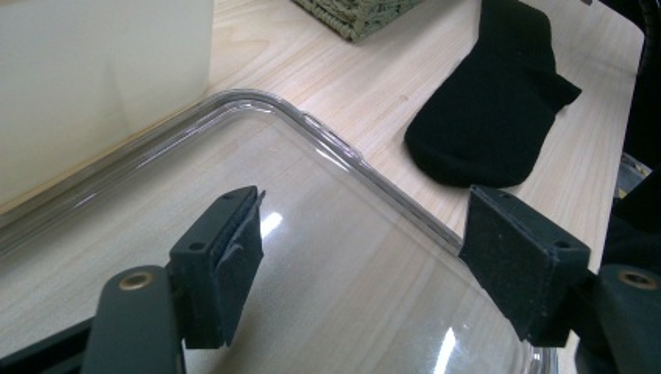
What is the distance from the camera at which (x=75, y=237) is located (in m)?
0.125

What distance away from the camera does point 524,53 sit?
28.5cm

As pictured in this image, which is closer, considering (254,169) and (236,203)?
(236,203)

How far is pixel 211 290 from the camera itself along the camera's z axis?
6.7 cm

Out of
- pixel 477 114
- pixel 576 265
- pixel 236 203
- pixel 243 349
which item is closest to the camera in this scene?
pixel 576 265

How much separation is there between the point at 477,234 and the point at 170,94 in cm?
13.8

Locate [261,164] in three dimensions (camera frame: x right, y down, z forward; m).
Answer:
(-0.034, -0.011, 0.164)

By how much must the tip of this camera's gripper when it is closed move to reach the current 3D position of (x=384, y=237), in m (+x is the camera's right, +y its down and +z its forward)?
(0.016, 0.017, 0.049)

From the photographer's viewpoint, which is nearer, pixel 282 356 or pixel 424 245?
pixel 282 356

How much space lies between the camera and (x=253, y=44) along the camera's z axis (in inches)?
8.14

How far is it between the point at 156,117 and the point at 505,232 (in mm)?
147

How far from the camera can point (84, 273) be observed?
120 millimetres

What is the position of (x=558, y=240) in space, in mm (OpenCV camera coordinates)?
(48, 11, 71)

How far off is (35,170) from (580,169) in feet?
0.994

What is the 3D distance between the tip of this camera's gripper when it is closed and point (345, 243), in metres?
0.046

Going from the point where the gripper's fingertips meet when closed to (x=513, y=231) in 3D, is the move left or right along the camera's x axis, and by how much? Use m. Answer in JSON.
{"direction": "right", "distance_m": 0.033}

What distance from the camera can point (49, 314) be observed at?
0.112 meters

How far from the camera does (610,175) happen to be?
241 millimetres

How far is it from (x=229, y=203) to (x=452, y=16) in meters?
0.290

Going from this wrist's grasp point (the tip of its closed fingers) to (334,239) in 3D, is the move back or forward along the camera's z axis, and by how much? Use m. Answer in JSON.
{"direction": "forward", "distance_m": 0.041}

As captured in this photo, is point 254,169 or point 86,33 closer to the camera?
point 86,33

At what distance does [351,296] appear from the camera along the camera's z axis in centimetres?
14.3

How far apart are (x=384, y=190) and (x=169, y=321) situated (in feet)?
0.440

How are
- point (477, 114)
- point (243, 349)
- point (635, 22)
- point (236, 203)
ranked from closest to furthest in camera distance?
point (236, 203)
point (243, 349)
point (477, 114)
point (635, 22)

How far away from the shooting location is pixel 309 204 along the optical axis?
0.160 m

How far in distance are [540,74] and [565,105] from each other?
32mm

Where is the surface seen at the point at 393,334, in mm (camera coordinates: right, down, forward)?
(26, 61, 140)
